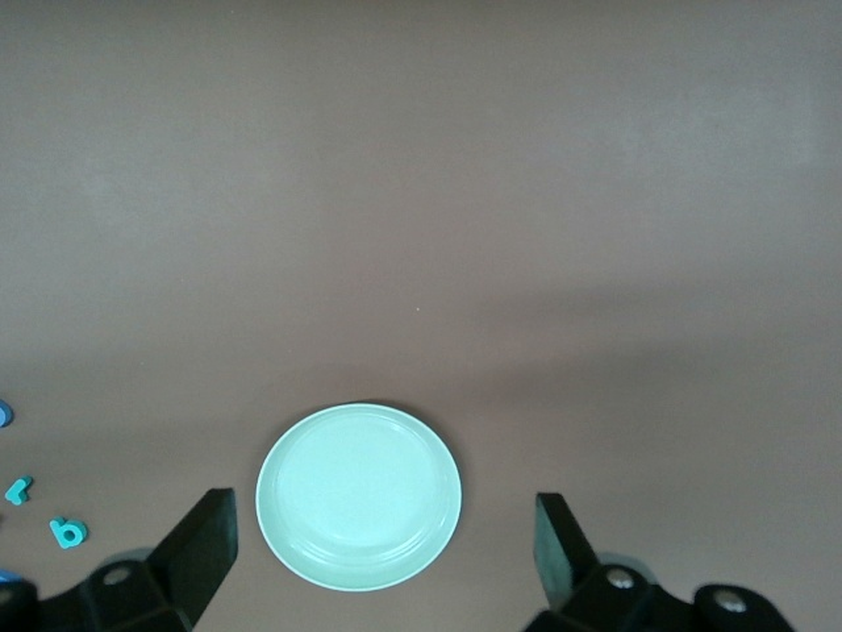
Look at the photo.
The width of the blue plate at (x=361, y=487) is 7.8 inches.
